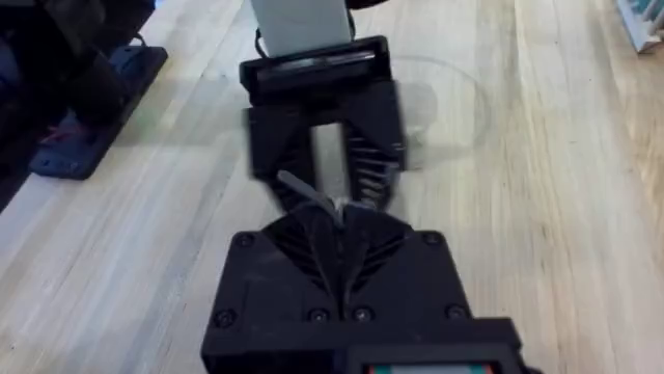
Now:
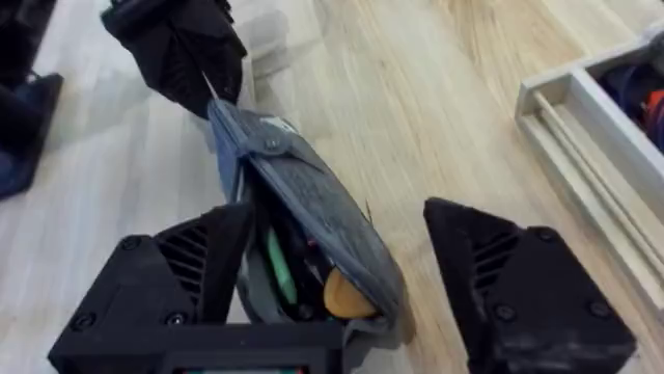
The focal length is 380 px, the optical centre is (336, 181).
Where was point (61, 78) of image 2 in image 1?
[166, 56]
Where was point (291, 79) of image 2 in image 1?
[420, 187]
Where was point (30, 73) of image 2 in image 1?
[136, 36]
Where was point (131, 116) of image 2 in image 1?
[222, 143]
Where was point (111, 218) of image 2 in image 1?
[158, 271]
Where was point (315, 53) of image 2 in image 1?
[460, 165]
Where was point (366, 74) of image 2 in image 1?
[519, 229]
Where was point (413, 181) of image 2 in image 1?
out of view
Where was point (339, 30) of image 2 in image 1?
[499, 147]
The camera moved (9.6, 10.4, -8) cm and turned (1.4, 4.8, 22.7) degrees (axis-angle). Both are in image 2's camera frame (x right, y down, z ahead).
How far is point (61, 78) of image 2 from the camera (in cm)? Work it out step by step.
In image 1: (166, 56)
Lens distortion: small
Without the rotation = (166, 56) rotated by (-1.4, -4.8, -22.7) degrees = (93, 145)
Parallax in y = 145 − 78 = 67 px
Pixels from centre = 145 − 181 = -36 px
Depth = (focal length × move down − pixels from centre × move ahead) / parallax = (380 × 10.4 − (-36) × (-8)) / 67 = (3952 − 288) / 67 = 3664 / 67 = 54.7 cm
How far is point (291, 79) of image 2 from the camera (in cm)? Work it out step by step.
In image 1: (420, 187)
Lens distortion: small
Without the rotation = (420, 187) rotated by (-1.4, -4.8, -22.7) degrees = (386, 170)
Parallax in x = 386 − 291 = 95 px
Pixels from centre = 386 − 336 = 50 px
Depth = (focal length × move right − pixels from centre × move ahead) / parallax = (380 × 9.6 − 50 × (-8)) / 95 = (3648 − (-400)) / 95 = 4048 / 95 = 42.6 cm
